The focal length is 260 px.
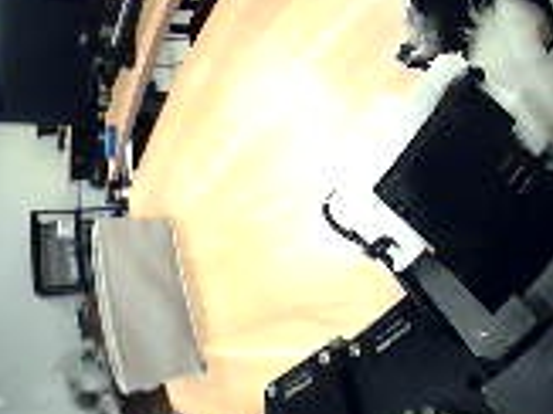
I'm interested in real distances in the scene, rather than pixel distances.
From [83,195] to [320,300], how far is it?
3403mm

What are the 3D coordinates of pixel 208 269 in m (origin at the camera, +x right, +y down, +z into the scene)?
(-0.111, 0.105, 0.409)

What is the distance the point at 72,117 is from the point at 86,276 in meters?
2.17

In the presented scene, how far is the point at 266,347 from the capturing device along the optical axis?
304mm

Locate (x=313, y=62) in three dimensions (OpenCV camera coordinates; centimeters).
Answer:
(4.1, -14.4, 23.9)

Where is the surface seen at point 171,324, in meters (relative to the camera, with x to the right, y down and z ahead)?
(-0.192, 0.222, 0.427)

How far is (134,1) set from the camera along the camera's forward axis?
0.53m

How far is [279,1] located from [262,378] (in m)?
0.49

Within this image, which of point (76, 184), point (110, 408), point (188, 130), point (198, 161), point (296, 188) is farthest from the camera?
point (76, 184)

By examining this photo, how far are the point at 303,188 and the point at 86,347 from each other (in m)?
2.84

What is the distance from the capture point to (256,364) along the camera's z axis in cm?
31.8

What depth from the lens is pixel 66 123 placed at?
75.9 cm

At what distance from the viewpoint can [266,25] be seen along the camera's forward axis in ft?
0.94

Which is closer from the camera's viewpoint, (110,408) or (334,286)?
(334,286)

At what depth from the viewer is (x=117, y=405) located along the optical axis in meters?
1.77

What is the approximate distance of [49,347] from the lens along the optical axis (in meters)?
1.65

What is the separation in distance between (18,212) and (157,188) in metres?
2.94

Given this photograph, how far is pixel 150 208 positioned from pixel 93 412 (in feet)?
8.47

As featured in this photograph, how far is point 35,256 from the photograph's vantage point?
6.075ft

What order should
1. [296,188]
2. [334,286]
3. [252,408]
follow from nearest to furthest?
[334,286] → [296,188] → [252,408]

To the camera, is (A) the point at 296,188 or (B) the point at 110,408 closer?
(A) the point at 296,188

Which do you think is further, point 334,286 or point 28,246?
point 28,246

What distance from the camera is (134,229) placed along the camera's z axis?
0.46 metres
